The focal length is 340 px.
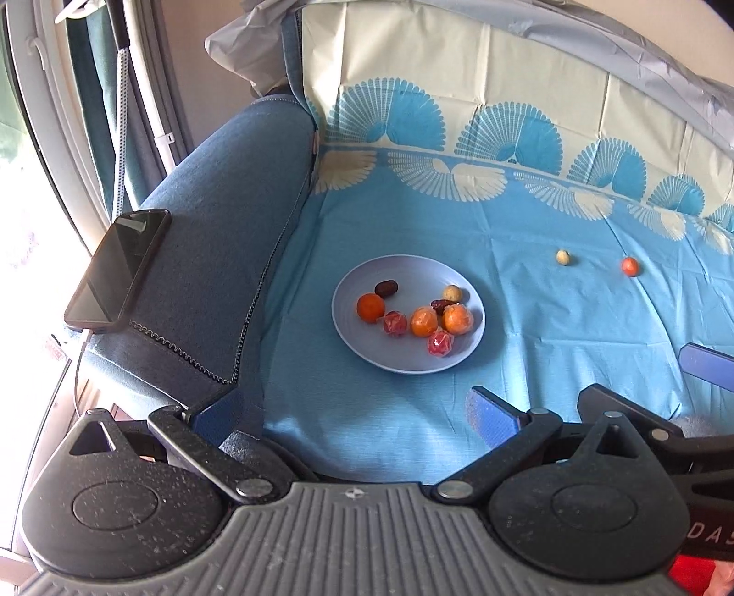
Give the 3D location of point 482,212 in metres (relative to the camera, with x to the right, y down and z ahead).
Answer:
(0.237, -0.179, 0.602)

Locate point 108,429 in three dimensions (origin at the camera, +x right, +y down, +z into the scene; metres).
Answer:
(-0.070, 0.035, 0.072)

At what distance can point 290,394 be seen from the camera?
361 millimetres

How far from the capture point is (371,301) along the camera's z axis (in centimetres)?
42.5

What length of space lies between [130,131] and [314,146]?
485mm

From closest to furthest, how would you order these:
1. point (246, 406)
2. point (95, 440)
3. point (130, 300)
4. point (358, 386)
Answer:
point (95, 440) < point (130, 300) < point (246, 406) < point (358, 386)

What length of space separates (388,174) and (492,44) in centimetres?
38.5

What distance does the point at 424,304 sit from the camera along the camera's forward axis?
0.451 metres

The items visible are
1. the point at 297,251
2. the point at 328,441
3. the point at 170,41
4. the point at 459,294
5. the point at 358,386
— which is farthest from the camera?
the point at 170,41

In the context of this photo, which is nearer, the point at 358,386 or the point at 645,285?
the point at 358,386

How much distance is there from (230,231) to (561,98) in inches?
29.10

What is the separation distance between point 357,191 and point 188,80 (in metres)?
0.693

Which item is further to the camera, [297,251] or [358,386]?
[297,251]

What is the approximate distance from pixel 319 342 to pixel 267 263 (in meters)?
0.136

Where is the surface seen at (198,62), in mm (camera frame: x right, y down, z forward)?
(-464, -710, 725)

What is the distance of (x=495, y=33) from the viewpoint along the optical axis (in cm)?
50.0

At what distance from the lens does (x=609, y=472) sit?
5.4 cm

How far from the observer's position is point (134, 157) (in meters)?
0.675

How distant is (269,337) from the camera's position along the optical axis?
41.0 centimetres

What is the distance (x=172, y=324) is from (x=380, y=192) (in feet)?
1.596

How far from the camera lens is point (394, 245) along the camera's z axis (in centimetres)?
53.8

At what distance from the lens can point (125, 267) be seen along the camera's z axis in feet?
0.893

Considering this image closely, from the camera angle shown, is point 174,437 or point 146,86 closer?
point 174,437
